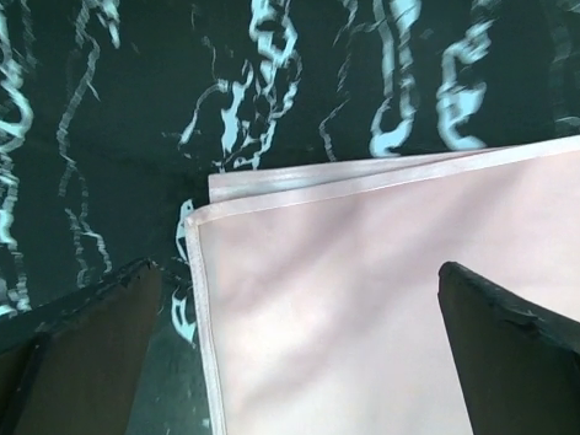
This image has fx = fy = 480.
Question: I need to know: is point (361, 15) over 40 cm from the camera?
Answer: no

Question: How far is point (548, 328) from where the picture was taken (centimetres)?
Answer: About 9.2 cm from the camera.

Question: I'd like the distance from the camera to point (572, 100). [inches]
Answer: Roughly 10.1 in.

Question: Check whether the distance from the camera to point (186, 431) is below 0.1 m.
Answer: no

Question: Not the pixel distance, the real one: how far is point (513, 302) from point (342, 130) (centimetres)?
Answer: ~17.1 cm

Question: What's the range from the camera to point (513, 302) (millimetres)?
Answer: 108 mm from the camera.

